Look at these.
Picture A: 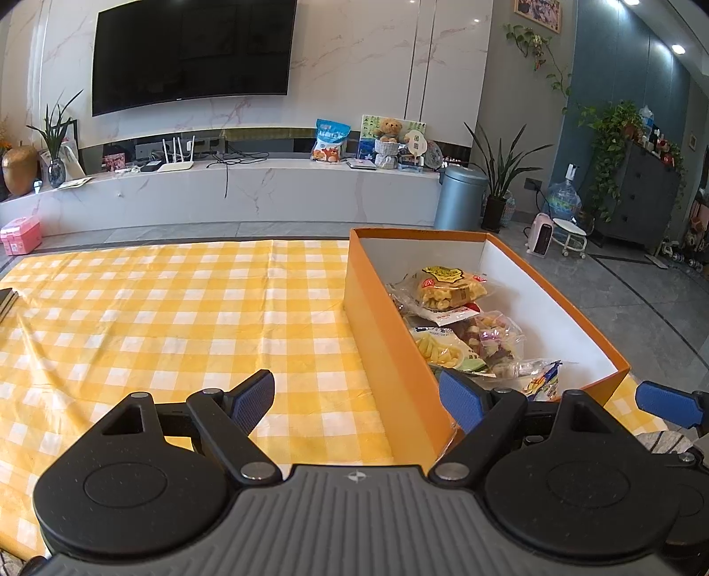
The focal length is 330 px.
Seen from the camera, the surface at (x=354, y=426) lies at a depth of 29.2 cm.
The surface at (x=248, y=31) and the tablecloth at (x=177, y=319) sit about 164.2 cm from each other.
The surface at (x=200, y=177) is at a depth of 147.8 cm.
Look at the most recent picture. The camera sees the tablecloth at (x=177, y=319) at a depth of 38.4 cm.
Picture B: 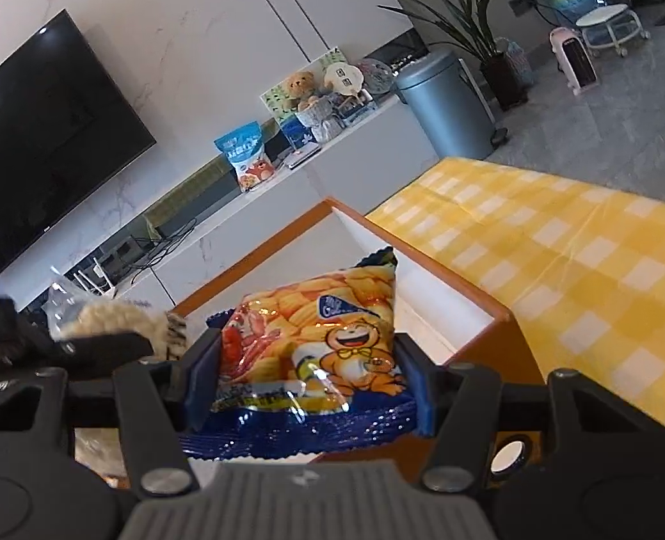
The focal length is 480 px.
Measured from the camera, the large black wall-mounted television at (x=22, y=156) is 161.2 cm away.
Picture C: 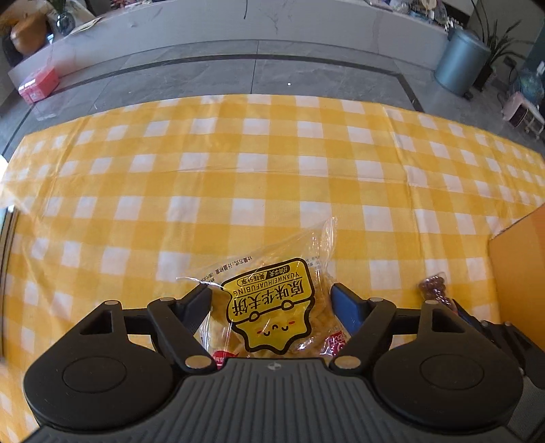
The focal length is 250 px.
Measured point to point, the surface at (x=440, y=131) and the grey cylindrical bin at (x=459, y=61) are 123.9 cm apart.
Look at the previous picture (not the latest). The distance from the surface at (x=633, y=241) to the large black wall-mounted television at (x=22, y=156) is 200.6 cm.
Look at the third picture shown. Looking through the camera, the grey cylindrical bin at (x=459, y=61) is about 88.5 cm away.
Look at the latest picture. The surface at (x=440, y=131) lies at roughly 29.5 cm from the camera.
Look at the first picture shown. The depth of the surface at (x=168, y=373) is 30.9 cm.
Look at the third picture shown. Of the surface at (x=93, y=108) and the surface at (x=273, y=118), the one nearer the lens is the surface at (x=273, y=118).
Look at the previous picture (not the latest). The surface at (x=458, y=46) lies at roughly 189.2 cm from the camera.
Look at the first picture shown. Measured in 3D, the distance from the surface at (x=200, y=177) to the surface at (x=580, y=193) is 267.1 cm.
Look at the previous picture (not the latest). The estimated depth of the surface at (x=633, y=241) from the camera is 32.9 cm.
